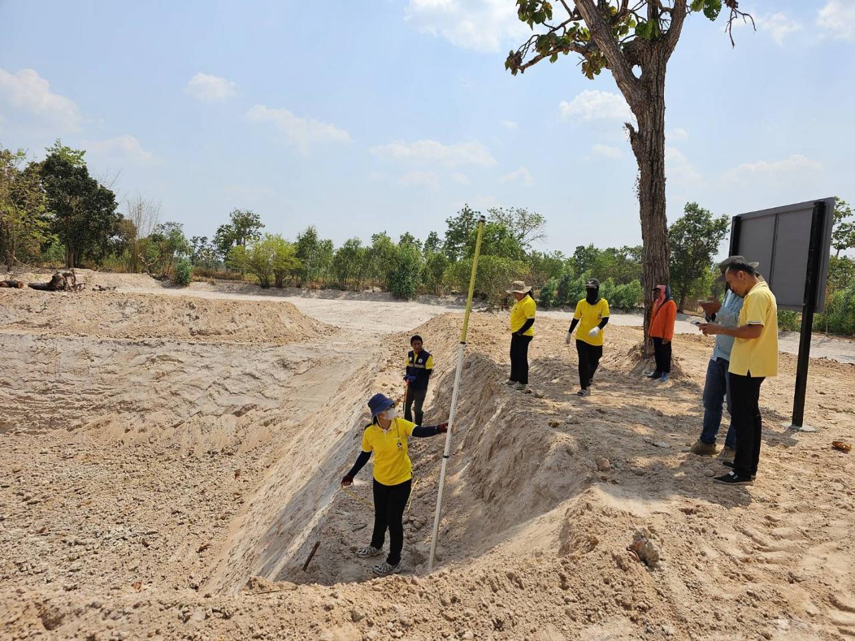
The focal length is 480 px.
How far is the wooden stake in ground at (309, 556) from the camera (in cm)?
425.8
